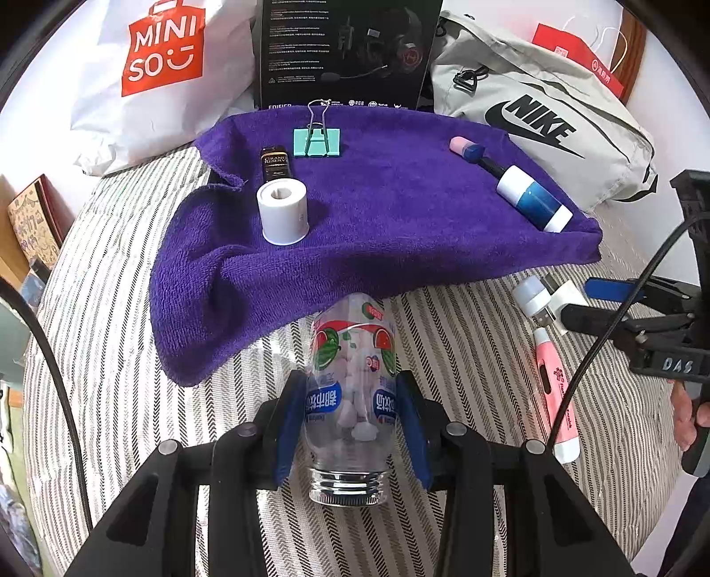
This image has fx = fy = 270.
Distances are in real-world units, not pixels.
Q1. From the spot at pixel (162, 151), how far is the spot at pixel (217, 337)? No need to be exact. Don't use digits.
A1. Twenty-seven centimetres.

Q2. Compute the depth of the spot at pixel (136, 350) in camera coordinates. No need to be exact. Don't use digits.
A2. Twelve centimetres.

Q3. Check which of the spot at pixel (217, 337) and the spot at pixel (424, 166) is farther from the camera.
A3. The spot at pixel (424, 166).

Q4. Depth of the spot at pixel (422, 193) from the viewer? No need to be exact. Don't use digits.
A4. Twenty-one centimetres.

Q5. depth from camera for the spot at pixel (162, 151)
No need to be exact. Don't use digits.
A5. Twenty-two centimetres.

